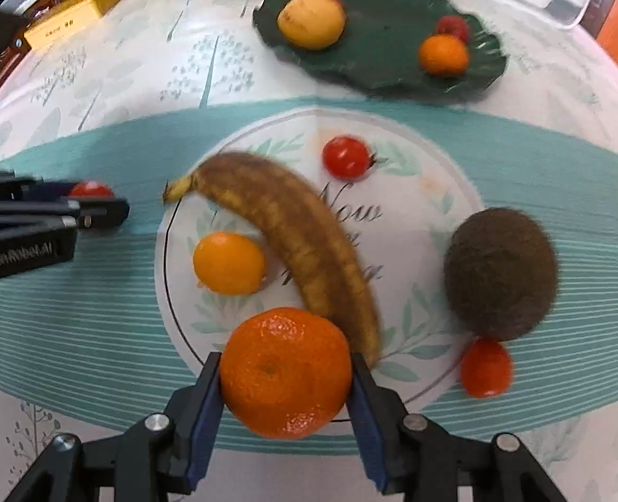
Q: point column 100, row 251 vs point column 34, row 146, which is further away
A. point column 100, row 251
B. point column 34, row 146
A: B.
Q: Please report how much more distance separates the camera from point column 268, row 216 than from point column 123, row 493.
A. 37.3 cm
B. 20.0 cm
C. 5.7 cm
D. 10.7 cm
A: D.
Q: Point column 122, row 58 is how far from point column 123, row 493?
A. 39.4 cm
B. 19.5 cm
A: A.
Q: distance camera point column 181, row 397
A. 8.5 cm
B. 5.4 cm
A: A.
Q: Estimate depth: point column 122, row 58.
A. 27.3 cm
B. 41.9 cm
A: A.
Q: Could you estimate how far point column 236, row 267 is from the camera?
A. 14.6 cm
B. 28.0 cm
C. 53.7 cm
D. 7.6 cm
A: A.
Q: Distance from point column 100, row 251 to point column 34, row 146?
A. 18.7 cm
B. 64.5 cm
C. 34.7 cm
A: A.
